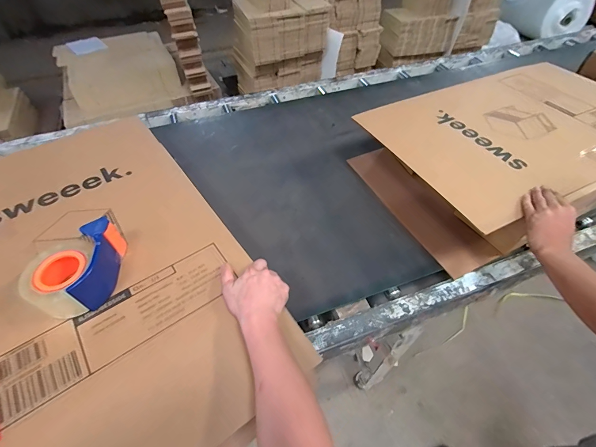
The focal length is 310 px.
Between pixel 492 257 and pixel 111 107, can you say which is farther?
pixel 111 107

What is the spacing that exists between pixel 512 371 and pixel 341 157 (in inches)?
51.13

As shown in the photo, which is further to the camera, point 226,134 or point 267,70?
point 267,70

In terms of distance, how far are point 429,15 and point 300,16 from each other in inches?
43.35

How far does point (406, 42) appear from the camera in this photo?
2.356 meters

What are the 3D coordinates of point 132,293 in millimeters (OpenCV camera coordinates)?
(-278, 117, 523)

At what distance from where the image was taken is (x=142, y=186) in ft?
2.238

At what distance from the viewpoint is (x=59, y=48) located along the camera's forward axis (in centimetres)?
204.7

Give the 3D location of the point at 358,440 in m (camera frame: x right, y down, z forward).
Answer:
(0.231, 0.827, 1.191)

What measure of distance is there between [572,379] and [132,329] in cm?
176.2

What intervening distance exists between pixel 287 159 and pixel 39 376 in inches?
30.09

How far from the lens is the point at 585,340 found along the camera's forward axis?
57.02 inches

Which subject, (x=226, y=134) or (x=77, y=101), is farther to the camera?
(x=77, y=101)

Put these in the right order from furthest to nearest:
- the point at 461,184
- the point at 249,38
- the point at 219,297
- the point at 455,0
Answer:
the point at 455,0
the point at 249,38
the point at 461,184
the point at 219,297

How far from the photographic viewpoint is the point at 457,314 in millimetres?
1527

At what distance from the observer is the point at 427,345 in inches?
54.85

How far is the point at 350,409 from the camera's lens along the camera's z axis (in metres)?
1.284

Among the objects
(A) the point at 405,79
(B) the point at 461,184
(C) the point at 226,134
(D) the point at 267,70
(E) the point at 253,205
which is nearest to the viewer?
(B) the point at 461,184

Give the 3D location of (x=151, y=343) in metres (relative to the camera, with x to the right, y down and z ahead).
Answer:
(-0.222, 0.182, 0.472)

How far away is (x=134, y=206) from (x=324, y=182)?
1.627 feet

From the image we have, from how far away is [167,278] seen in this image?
0.542 m

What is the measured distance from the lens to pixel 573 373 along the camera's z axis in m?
1.370

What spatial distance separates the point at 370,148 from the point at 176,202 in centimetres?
64.2
